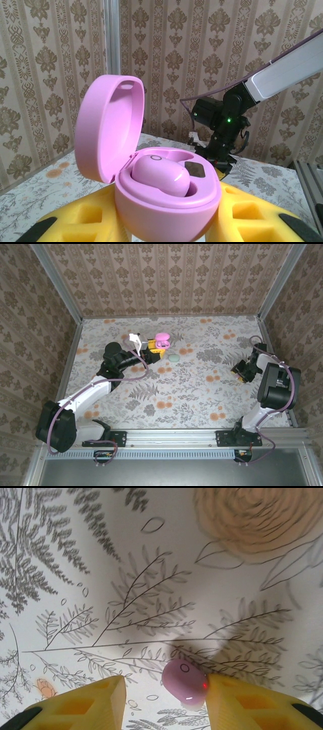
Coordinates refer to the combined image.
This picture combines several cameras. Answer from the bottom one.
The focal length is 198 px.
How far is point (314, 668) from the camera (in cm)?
7.4
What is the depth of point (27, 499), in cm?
8.4
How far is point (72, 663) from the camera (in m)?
0.12
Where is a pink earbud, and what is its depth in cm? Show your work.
Pixel: (185, 682)
Edges: (166, 664), (204, 700)
Size in the image = sqrt((204 - 166)^2 + (700 - 664)^2) = 52 px
True size: about 2.3 cm
Depth = focal length * true size / size in the image = 198 * 2.3 / 52 = 8.8 cm
